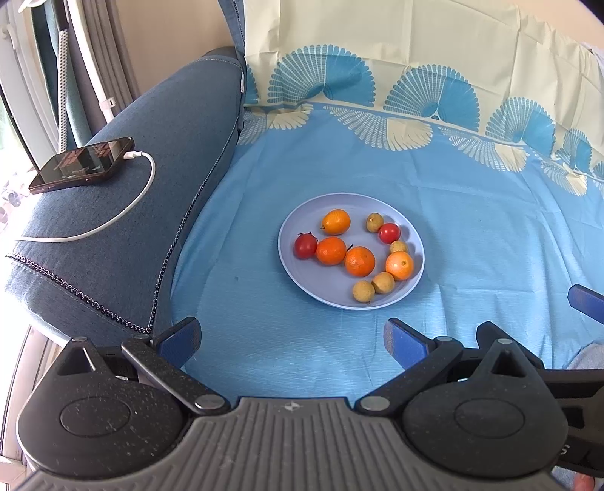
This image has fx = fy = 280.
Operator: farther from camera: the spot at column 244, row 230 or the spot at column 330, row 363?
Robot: The spot at column 244, row 230.
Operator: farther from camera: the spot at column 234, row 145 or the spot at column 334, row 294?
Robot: The spot at column 234, row 145.
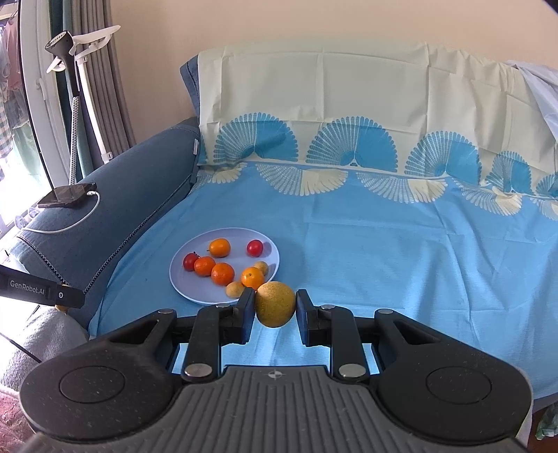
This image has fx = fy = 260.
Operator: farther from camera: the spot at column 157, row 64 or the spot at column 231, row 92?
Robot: The spot at column 157, row 64.
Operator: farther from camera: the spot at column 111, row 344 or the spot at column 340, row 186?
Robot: The spot at column 340, row 186.
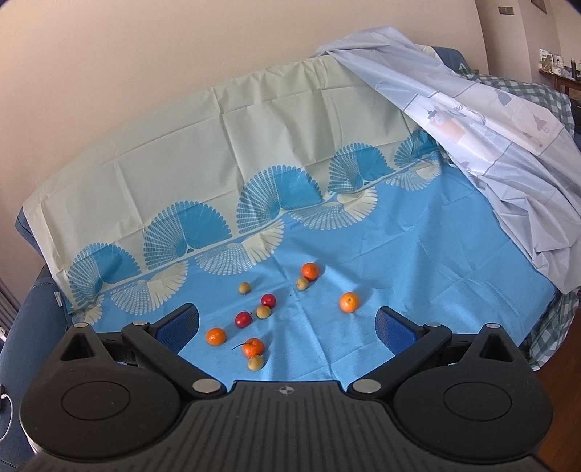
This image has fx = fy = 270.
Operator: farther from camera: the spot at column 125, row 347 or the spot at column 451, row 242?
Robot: The spot at column 451, row 242.
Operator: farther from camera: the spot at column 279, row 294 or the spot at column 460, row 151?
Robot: The spot at column 460, row 151.
